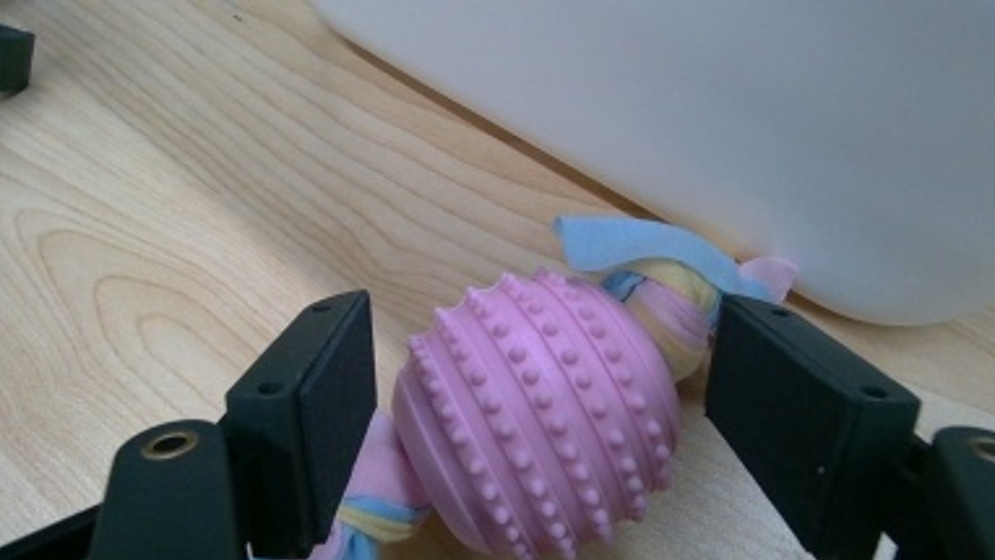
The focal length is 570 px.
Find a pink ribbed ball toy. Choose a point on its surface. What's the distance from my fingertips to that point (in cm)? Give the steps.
Where the fingertips would meet: pixel (541, 345), depth ≈ 11.2 cm
Pink ribbed ball toy: pixel (537, 410), depth ≈ 9.8 cm
Forward = object depth − fingertip depth = 9.8 − 11.2 = -1.4 cm
Right of the fingertips ≈ -0.2 cm
Down from the fingertips ≈ 1.0 cm
Straight-line distance = √(forward² + right² + down²) = √((-1.4)² + (-0.2)² + 1.0²) = 1.7 cm
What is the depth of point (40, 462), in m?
0.145
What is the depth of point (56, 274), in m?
0.172
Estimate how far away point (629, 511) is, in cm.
9.7
